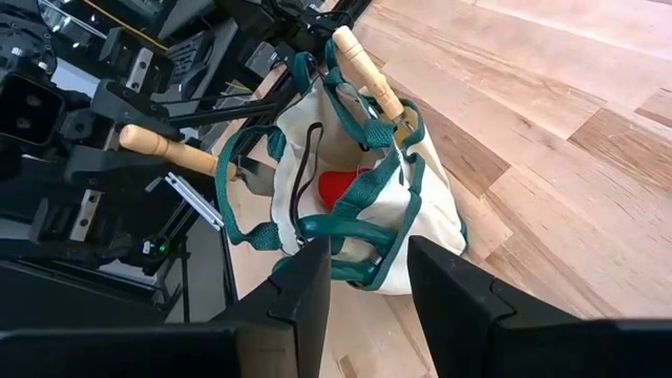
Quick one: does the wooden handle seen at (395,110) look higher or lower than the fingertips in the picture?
The wooden handle seen at (395,110) is higher in the picture.
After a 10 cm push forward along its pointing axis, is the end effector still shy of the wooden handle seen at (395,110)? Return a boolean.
true
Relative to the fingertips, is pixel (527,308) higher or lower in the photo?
Pixel (527,308) is lower in the photo.
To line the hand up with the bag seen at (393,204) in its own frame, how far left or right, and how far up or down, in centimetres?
Move 2.5 cm to the right and 3.9 cm down.
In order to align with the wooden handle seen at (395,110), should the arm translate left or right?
Right!
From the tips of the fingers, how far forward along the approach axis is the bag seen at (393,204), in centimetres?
Around 12.6 cm to go.
